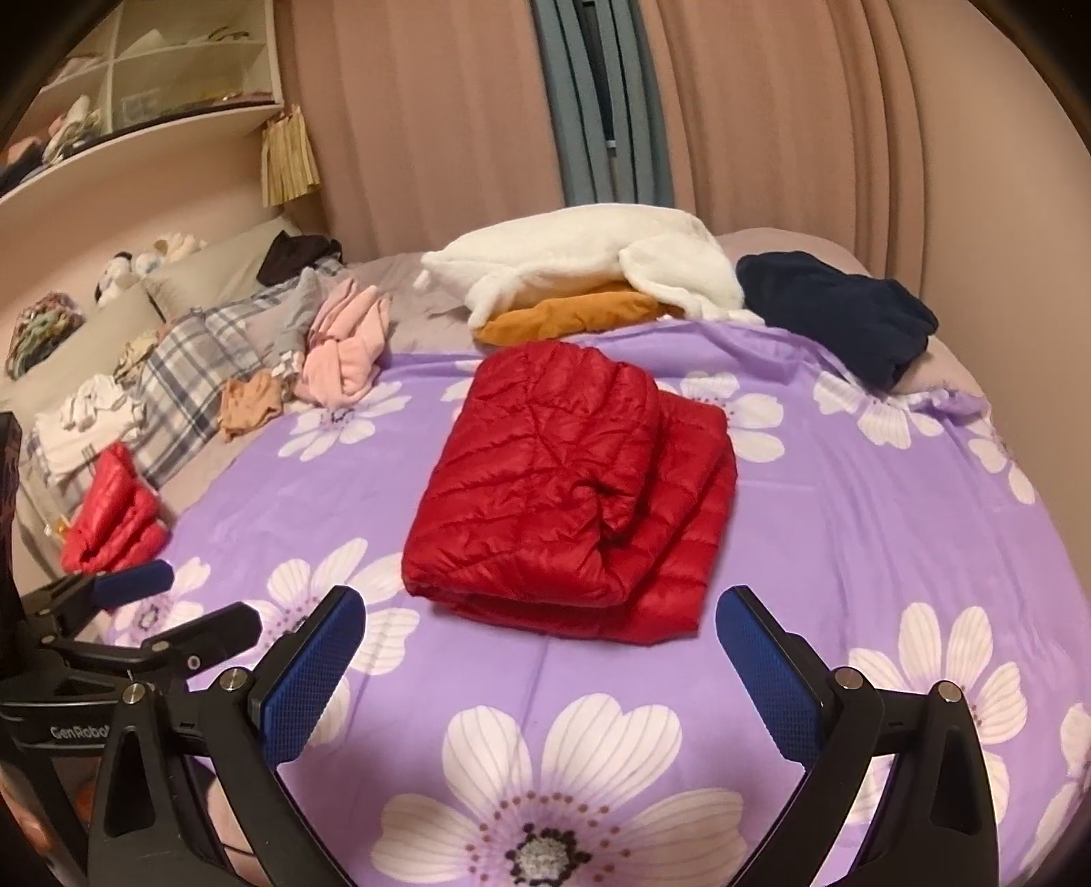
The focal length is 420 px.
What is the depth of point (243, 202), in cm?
114.2
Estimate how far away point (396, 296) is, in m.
1.125
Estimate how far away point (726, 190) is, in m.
1.028
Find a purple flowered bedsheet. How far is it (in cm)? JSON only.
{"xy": [468, 752], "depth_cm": 24.9}
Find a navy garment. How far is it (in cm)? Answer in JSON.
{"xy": [869, 321], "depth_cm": 44.2}
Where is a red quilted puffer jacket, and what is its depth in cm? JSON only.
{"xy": [577, 500], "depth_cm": 28.0}
